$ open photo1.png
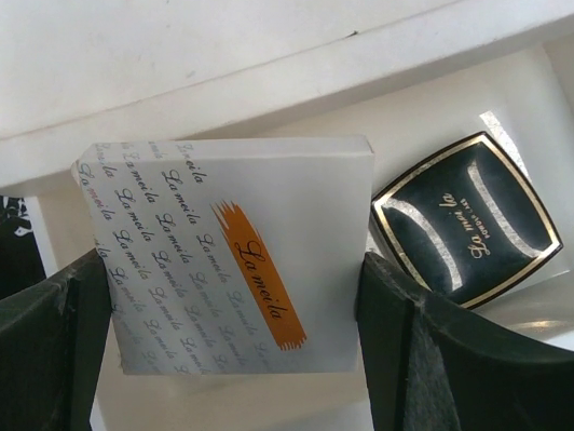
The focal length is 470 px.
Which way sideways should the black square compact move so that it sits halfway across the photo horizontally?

left

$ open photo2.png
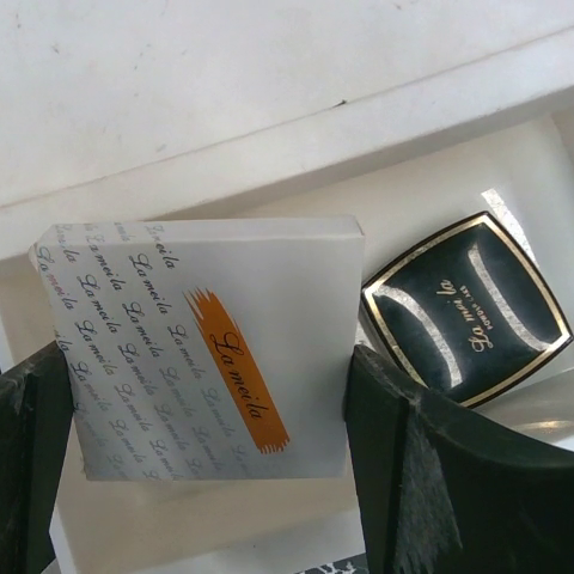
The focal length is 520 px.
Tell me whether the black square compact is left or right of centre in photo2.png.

right

